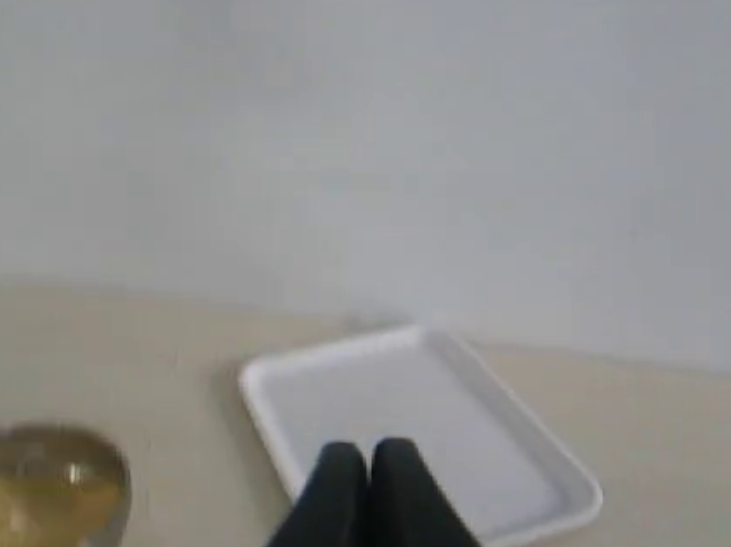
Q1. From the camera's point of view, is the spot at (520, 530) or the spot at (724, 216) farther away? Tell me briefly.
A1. I'd go with the spot at (724, 216).

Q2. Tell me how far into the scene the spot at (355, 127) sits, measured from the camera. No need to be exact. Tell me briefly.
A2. 67 cm or so.

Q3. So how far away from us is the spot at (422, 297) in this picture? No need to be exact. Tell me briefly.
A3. Close to 74 cm.

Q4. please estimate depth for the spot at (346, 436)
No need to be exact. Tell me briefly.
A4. About 63 cm.

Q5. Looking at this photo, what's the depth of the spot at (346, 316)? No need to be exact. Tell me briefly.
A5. 77 cm, roughly.

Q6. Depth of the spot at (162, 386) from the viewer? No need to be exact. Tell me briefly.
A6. 69 cm, roughly.

